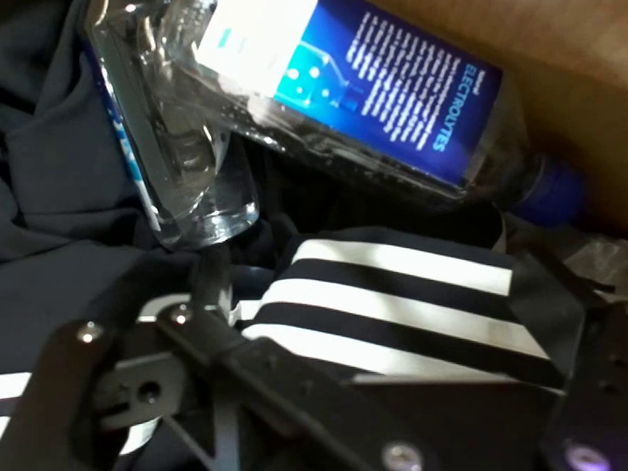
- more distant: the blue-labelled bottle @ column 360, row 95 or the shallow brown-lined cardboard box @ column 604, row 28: blue-labelled bottle
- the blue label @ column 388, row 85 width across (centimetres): 4.7
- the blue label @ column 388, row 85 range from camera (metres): 0.185
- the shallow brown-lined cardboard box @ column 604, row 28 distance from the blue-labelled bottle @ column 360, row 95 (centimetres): 7.3
